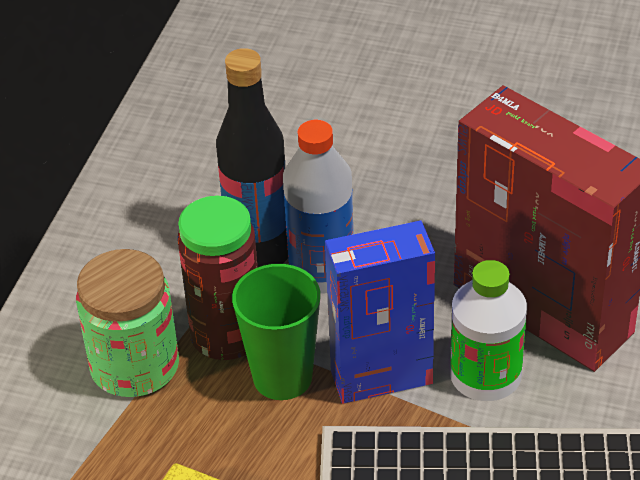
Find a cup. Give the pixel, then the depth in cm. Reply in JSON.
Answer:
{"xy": [279, 346], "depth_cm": 146.5}

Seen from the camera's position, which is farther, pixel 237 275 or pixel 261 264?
pixel 261 264

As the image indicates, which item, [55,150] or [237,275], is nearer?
[237,275]

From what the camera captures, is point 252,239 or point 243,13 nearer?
point 252,239

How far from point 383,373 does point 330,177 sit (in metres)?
0.175

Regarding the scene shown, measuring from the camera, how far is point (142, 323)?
1.470 meters

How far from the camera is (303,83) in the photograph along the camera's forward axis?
1820mm

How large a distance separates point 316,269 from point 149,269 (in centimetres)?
17.6

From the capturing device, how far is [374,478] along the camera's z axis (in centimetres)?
145.1

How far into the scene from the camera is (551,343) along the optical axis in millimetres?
1559

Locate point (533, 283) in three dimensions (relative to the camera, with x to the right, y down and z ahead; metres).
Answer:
(0.184, 0.038, 1.527)

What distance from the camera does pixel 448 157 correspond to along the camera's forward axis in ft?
5.693

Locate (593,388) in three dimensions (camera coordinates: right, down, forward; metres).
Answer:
(0.236, 0.128, 1.527)

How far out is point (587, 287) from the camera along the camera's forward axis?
4.845 feet

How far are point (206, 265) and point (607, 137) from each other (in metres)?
0.485

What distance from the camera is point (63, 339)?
1587 mm

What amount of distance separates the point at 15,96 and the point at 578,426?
1.919 metres

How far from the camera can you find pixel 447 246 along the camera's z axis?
1.651 meters
